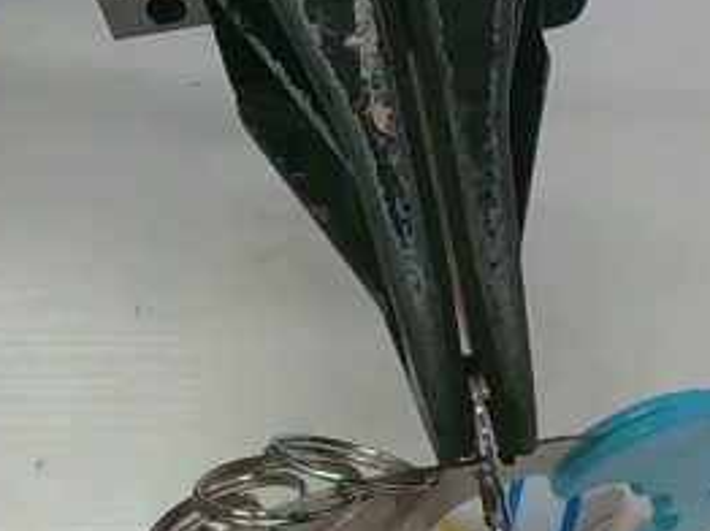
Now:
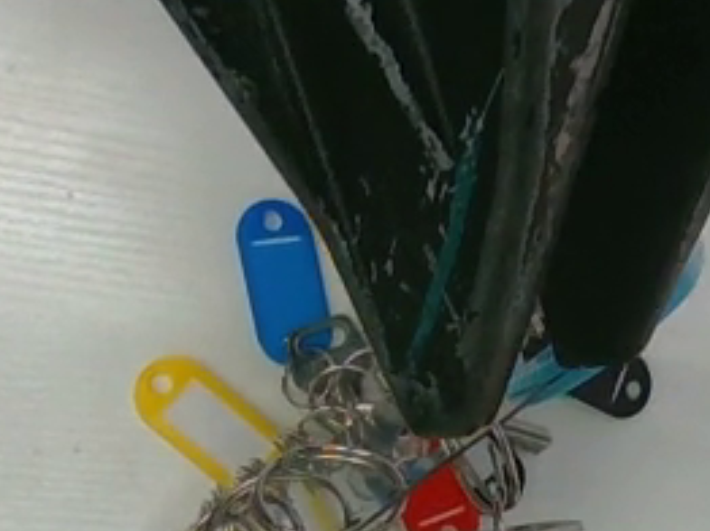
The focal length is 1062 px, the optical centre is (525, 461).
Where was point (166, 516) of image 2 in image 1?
out of view
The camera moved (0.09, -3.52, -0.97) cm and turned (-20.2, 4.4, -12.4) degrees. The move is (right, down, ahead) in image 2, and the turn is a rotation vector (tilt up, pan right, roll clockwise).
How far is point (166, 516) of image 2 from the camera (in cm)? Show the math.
In image 1: out of view, so can't triangulate
Depth by eye ≈ 29.5 cm
